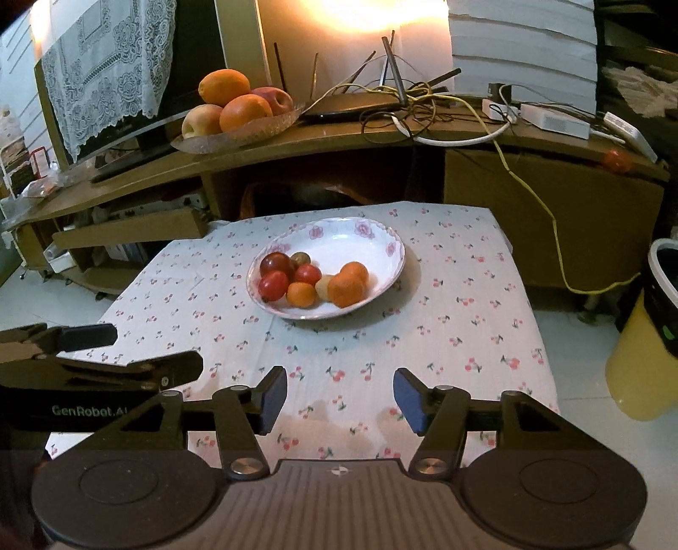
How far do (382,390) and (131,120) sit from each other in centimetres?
90.5

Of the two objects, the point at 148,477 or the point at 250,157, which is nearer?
the point at 148,477

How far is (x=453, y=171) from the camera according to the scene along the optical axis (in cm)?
42.6

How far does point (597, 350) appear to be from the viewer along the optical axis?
0.516m

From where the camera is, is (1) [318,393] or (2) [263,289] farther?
(2) [263,289]

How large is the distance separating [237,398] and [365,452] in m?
0.163

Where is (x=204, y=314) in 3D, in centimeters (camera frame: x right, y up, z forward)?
(-17.4, -2.0, 36.9)

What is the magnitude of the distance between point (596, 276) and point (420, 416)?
1.856ft

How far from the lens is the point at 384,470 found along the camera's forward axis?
55mm

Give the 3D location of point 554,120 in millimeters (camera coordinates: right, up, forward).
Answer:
(382, 320, 402)

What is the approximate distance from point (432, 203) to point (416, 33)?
0.476 metres

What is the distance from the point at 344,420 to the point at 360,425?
1.5 centimetres

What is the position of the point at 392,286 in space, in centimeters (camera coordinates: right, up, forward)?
(5.6, 1.3, 34.9)

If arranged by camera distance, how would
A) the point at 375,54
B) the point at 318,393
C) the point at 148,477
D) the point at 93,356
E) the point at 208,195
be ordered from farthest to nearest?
the point at 375,54
the point at 208,195
the point at 93,356
the point at 318,393
the point at 148,477

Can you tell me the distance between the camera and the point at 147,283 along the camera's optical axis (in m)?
0.438

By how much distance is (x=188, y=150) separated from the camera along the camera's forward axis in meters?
0.433

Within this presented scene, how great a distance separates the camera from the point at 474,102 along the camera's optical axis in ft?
1.970

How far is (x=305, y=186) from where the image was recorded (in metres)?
0.556

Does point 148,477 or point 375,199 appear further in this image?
point 375,199

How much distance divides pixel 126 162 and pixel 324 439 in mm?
905

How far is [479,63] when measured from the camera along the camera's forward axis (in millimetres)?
522

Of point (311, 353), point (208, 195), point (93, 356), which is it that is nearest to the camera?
point (311, 353)

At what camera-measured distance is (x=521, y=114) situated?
467mm
